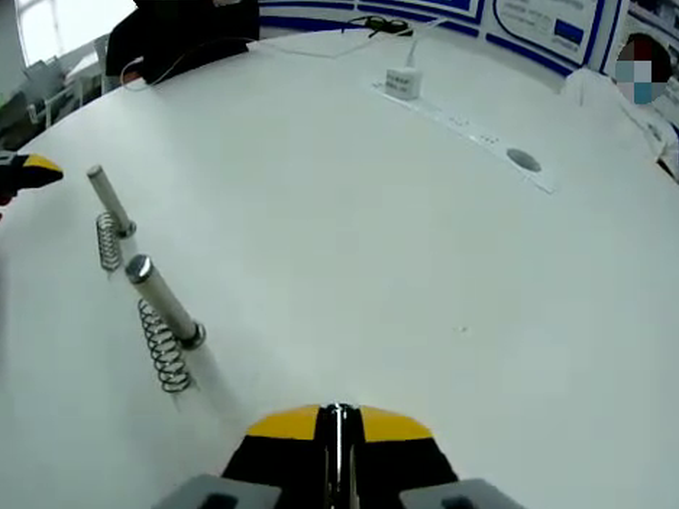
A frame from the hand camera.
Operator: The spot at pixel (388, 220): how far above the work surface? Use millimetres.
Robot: Its height is 0 millimeters.
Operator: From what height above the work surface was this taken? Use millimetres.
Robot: The camera is at 134 millimeters.
